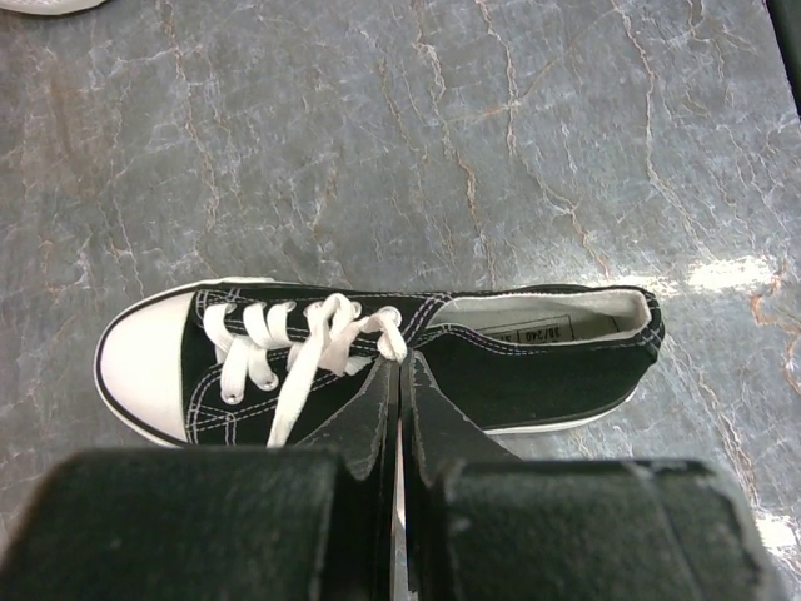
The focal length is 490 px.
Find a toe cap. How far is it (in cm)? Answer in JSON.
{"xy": [138, 368], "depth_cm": 22.4}
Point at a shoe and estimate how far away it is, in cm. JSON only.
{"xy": [213, 362], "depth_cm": 21.7}
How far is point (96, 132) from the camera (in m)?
0.315
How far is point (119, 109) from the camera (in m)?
0.316
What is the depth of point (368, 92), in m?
0.288
